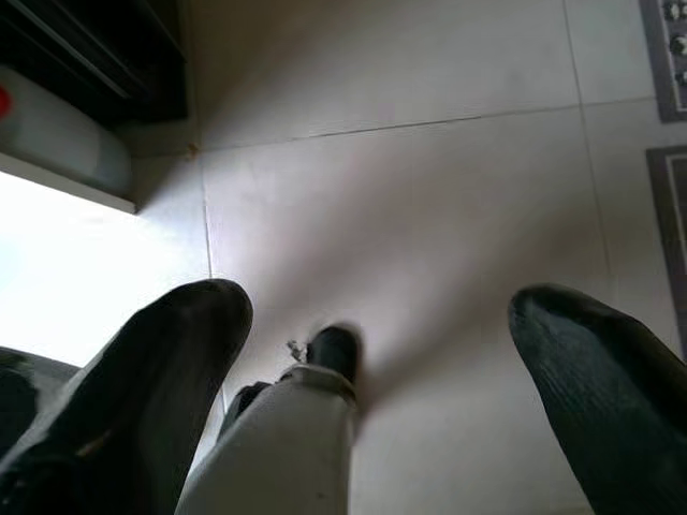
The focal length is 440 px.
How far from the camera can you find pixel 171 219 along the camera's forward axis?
0.665m

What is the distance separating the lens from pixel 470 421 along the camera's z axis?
637mm

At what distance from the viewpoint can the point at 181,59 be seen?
0.634 metres

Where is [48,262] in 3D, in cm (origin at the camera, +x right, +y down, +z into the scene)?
(-45.8, 1.2, 66.6)

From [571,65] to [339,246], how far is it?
0.456m

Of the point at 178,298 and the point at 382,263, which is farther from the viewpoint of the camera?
the point at 382,263

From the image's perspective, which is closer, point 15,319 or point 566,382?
point 566,382

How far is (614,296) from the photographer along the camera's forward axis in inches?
25.41

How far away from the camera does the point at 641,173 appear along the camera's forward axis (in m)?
0.656

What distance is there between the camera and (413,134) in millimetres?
661

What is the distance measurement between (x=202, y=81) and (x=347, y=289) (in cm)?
39.7

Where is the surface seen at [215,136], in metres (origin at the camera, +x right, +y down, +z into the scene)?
(-0.200, -0.181, 0.667)

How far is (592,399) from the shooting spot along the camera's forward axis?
73mm

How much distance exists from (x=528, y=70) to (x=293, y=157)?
0.388 meters

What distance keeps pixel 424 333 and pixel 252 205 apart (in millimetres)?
321

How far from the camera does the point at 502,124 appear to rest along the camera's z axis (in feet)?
2.173

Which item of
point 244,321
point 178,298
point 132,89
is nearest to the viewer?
point 178,298

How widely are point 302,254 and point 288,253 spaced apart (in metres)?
0.021

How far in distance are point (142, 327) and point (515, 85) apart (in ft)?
2.367

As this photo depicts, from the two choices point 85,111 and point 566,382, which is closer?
point 566,382

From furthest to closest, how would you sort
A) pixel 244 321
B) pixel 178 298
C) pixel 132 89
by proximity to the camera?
pixel 132 89
pixel 244 321
pixel 178 298

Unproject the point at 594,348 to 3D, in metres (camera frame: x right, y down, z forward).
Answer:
(0.041, 0.015, 0.071)

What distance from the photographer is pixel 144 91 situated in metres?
0.573
